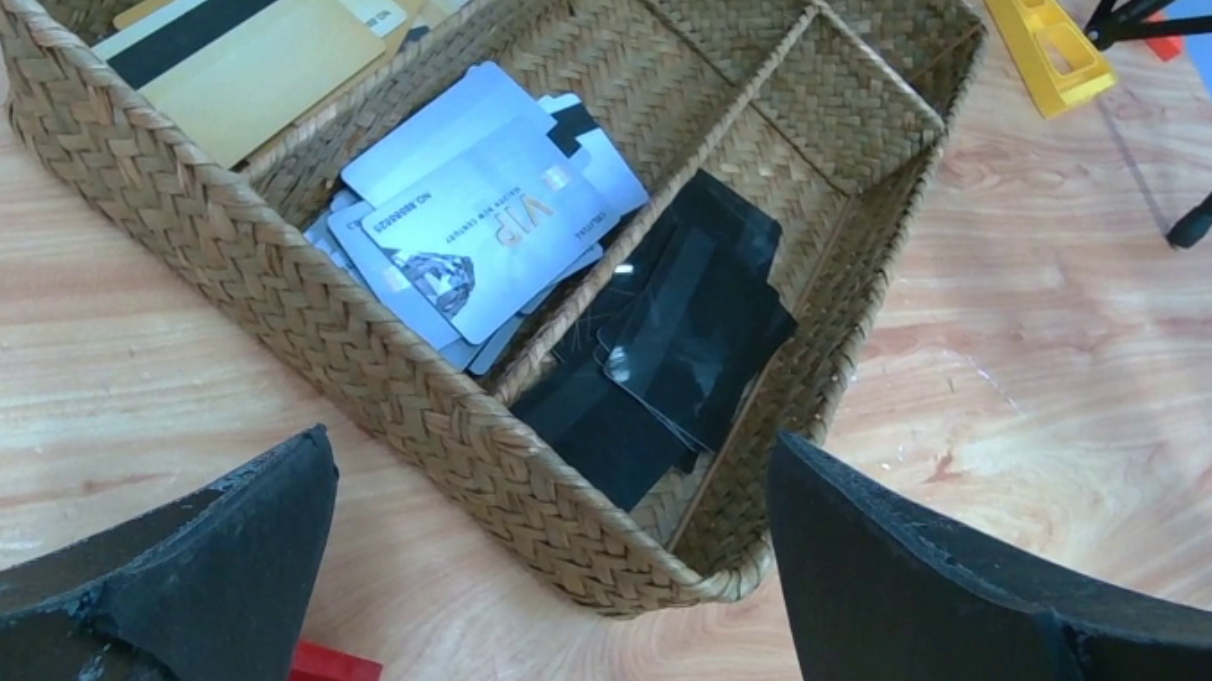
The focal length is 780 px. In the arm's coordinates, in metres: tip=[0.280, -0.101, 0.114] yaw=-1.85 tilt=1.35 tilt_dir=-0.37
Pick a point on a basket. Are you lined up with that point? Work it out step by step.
Basket: at (640, 13)
Spot straight below the gripper: (415, 547)
Gap right in the picture ~ 0.083 m
Gap up in the picture ~ 0.256 m
Picture right, in the arm's axes = (cos(yaw), sin(yaw)) = (cos(-1.85), sin(-1.85)) = (-0.276, -0.961)
Picture up, in the arm's axes = (-sin(yaw), cos(yaw)) = (0.961, -0.276)
Move = gap right * picture right + gap up * picture up = 0.083 * (-0.276, -0.961) + 0.256 * (0.961, -0.276) = (0.223, -0.150) m
Target = tip + move = (0.280, -0.101) + (0.223, -0.150) = (0.503, -0.251) m
Distance to move = sqrt(0.223**2 + (-0.150)**2) = 0.269 m
Lined up (within 0.02 m)? 0.269 >= 0.02, so no
